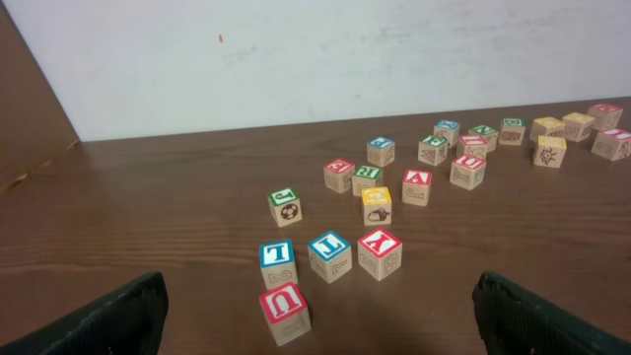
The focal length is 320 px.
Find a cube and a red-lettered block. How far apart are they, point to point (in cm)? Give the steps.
Cube: pixel (329, 248), depth ≈ 29.2 cm
Red-lettered block: pixel (471, 143), depth ≈ 42.4 cm
Gap across the image ≈ 22.3 cm
Depth gap = 42.4 − 29.2 = 13.2 cm
Total distance = √(gap across the image² + depth gap²) = √(22.3² + 13.2²) = 25.9 cm
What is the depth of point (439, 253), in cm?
31.1
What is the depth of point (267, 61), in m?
0.562
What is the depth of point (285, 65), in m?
0.563
